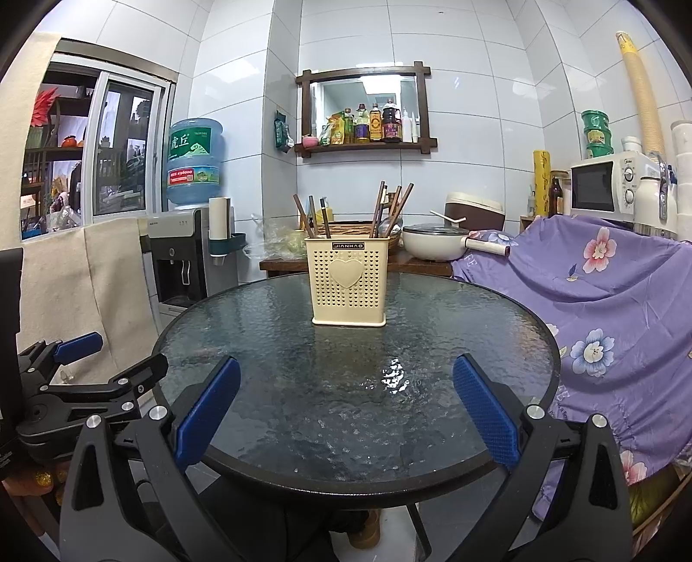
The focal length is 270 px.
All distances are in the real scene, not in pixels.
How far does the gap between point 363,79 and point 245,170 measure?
87.9 cm

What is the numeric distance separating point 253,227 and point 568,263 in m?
1.306

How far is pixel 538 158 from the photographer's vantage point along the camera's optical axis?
987mm

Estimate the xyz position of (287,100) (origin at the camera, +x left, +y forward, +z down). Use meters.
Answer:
(0.321, 1.210, -0.988)

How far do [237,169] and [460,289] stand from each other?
3.495 ft

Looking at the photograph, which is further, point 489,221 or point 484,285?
point 489,221

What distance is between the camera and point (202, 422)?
0.249 feet

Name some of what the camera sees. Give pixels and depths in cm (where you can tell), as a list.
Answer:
- microwave (605, 190)
- metal spoon (386, 225): 47.8 cm
- purple flowered cloth (605, 277)
- white pot (433, 247): 96.4 cm

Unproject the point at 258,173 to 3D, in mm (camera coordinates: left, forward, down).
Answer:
(389, 1083, -471)

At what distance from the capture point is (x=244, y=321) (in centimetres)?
50.0

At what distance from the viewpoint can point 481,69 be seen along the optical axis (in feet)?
3.432

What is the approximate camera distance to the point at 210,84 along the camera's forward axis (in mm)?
1008

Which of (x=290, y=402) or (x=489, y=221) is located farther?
(x=489, y=221)

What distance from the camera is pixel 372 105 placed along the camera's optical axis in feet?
4.139

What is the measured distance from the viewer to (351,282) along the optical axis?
1.483 feet

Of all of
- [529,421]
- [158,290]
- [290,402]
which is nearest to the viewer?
[529,421]

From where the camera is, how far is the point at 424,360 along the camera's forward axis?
0.354m

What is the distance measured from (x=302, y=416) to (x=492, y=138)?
1.559 meters
